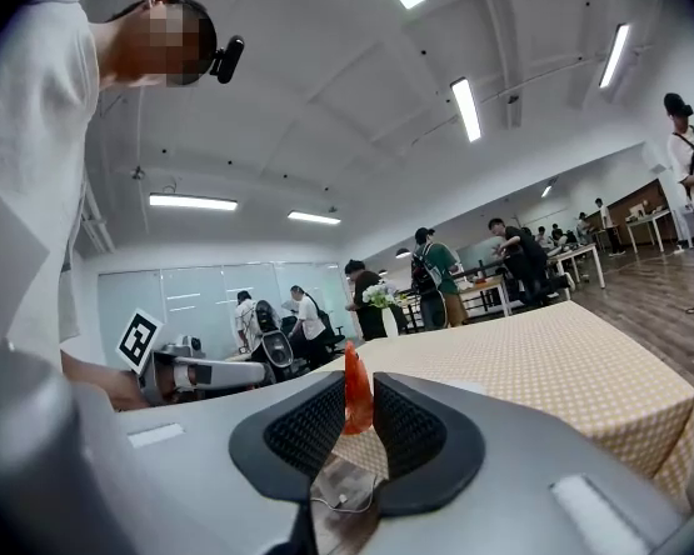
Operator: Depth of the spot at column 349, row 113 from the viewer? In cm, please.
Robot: 228.8
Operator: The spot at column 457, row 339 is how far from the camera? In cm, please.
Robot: 73.9
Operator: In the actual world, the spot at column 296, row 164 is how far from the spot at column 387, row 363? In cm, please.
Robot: 353.0
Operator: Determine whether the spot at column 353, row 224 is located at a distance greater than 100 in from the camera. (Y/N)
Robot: Y
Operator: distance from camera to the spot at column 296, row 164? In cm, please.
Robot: 308.3
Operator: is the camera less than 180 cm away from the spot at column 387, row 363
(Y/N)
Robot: Y
